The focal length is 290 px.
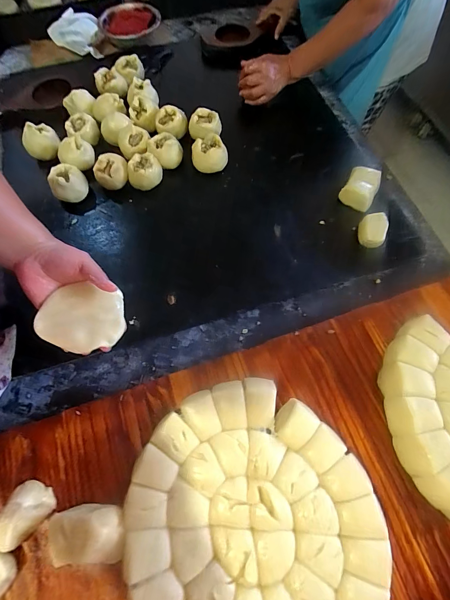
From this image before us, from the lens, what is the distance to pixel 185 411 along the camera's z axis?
1.353 ft

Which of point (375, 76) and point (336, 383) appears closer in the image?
point (336, 383)

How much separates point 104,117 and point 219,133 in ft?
0.925

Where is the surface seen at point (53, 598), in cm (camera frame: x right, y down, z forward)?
(-21.3, 37.2, 36.6)

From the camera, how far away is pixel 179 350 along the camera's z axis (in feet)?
1.781

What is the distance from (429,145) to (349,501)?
217.7cm

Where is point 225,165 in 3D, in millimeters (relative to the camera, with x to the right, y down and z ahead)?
(1, -317, 694)

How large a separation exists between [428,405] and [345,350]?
0.132 m

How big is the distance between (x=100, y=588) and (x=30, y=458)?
19.1 centimetres

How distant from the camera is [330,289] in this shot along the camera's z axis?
0.591 meters

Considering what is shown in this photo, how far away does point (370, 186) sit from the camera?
62.9 cm

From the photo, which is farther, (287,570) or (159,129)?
(159,129)

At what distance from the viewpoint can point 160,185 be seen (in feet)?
2.222

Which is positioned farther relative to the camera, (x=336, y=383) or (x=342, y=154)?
(x=342, y=154)

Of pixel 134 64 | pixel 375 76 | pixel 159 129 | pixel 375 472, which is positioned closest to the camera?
pixel 375 472

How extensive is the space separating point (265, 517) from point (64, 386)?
1.257ft

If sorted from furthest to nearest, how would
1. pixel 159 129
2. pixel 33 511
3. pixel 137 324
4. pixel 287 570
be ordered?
pixel 159 129 > pixel 137 324 > pixel 33 511 > pixel 287 570

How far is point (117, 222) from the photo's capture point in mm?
648

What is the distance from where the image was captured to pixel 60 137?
27.10 inches

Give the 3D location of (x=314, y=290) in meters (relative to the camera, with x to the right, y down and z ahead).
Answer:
(0.180, -0.019, 0.590)

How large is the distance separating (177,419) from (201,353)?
155 millimetres

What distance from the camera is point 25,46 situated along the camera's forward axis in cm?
90.9

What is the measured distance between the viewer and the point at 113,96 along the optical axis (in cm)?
73.2
